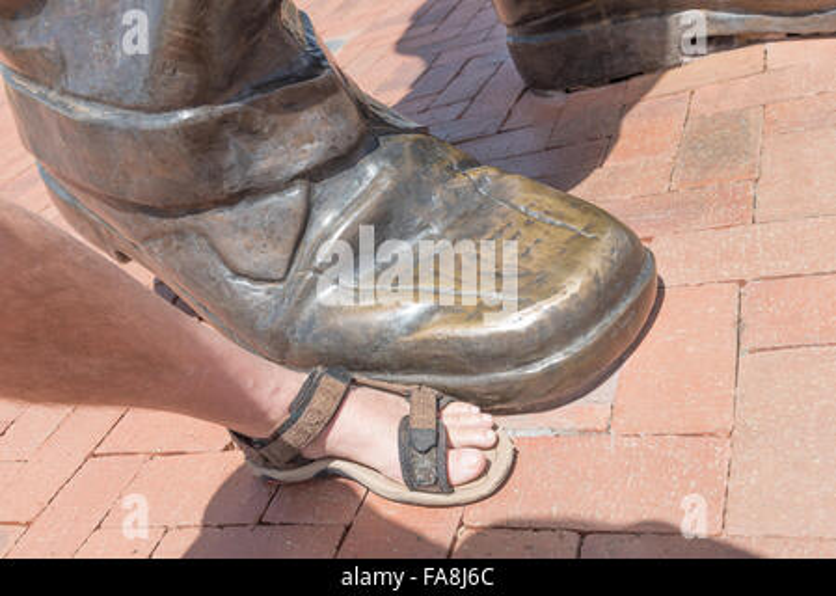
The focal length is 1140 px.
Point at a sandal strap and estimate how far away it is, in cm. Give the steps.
Pixel: (300, 419)
Opposite edges: (256, 460), (347, 373)
Size in pixels = √((347 − 256)² + (460 − 373)²) = 126 px
Physical size ≈ 12.3 cm
Distance from the camera = focal length × physical size ÷ size in pixels = 1140 × 12.3 ÷ 126 = 111.3 cm
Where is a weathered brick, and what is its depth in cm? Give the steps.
Pixel: (607, 483)
Opposite edges: (466, 509), (725, 474)
Size in pixels = √((725 − 466)² + (509 − 474)²) = 261 px
Physical size ≈ 23.6 cm
Distance from the camera = focal length × physical size ÷ size in pixels = 1140 × 23.6 ÷ 261 = 103.1 cm
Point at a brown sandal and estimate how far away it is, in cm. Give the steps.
Pixel: (412, 444)
Opposite edges: (233, 433), (509, 470)
Size in pixels = √((509 − 233)² + (470 − 433)²) = 278 px
Physical size ≈ 27.0 cm
Distance from the camera = focal length × physical size ÷ size in pixels = 1140 × 27.0 ÷ 278 = 110.7 cm
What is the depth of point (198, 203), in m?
1.169
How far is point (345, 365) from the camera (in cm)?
115.8
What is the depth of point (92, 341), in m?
0.966
